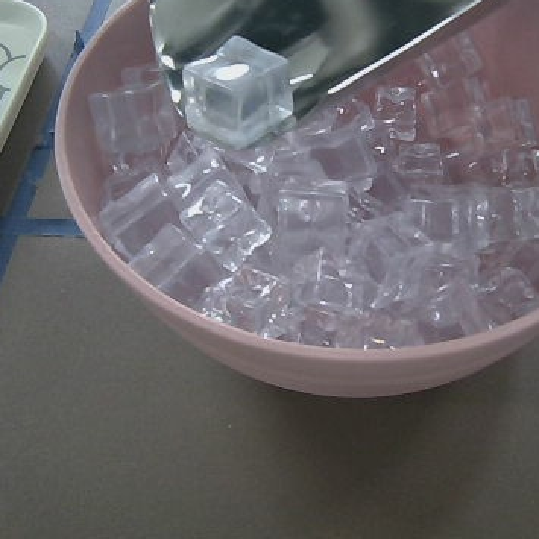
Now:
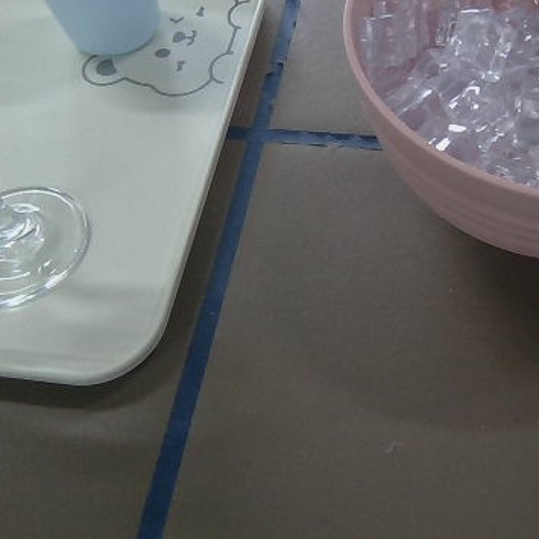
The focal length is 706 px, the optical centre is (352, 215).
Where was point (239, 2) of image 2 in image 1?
[12, 57]
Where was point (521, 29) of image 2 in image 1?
hidden
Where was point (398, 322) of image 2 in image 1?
[158, 476]
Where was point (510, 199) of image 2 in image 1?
[245, 347]
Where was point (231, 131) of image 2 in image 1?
out of view
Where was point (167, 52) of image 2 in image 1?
out of view
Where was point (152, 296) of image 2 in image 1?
out of view
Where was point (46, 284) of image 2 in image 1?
out of view
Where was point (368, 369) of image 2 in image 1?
out of view
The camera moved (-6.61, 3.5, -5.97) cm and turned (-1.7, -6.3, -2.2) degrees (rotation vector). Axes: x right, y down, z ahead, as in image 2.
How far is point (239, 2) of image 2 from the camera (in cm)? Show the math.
In image 1: (12, 57)
Lens distortion: small
Corrected for the turn = (12, 57) rotated by (1.7, 6.3, 2.2) degrees = (107, 31)
Disparity in x = 107 - 239 = -132 px
Pixels from centre = 107 - 352 = -245 px
Depth = (focal length * move right - pixels from centre * move ahead) / disparity = (706 * (-6.61) - (-245) * (-5.97)) / (-132) = (-4666.66 - 1462.65) / (-132) = -6129.31 / (-132) = 46.4 cm
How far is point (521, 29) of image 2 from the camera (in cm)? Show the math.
In image 1: hidden, so can't triangulate
Depth ~ 33.9 cm
